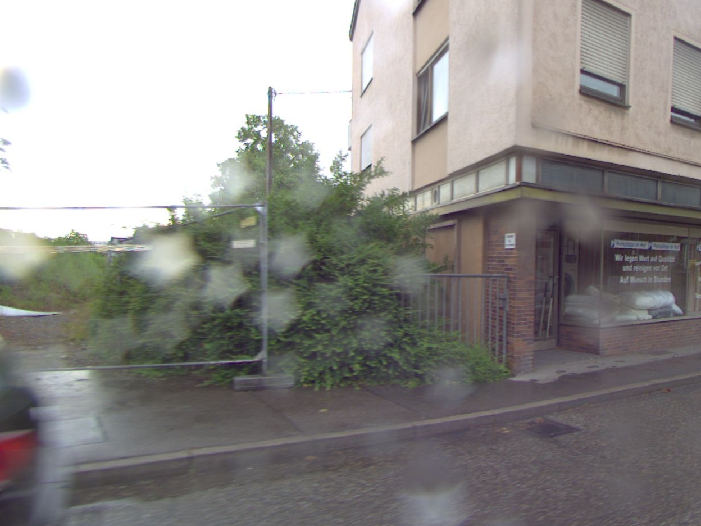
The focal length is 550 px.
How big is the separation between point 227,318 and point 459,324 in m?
3.99

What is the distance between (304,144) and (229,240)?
3.20 meters

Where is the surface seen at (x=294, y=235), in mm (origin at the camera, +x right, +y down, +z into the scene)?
(-720, -338, 7226)

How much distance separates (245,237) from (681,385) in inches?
240

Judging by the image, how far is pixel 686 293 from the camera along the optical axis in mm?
11876

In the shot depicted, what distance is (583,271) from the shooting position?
39.7 ft

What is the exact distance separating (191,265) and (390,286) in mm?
2563

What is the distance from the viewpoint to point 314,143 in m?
9.20

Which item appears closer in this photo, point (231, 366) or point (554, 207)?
point (231, 366)

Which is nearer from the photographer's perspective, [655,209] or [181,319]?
[181,319]

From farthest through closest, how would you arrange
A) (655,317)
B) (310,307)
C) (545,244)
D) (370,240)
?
(545,244) → (655,317) → (370,240) → (310,307)

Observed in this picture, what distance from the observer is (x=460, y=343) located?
7405 mm

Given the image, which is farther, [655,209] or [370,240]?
[655,209]

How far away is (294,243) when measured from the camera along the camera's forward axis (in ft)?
23.8

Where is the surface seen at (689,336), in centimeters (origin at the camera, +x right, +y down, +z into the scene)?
(688, 144, 1076)

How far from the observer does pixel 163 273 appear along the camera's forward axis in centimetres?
749

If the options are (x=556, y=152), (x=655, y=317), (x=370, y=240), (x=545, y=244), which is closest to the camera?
(x=370, y=240)

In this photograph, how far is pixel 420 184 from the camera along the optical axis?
1180 centimetres

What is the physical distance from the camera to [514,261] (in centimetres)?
760

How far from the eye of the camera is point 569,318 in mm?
9307

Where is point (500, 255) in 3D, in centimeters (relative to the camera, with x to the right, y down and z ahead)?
(216, -10, 785)

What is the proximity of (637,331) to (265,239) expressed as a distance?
22.8 ft

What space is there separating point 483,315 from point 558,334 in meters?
1.94
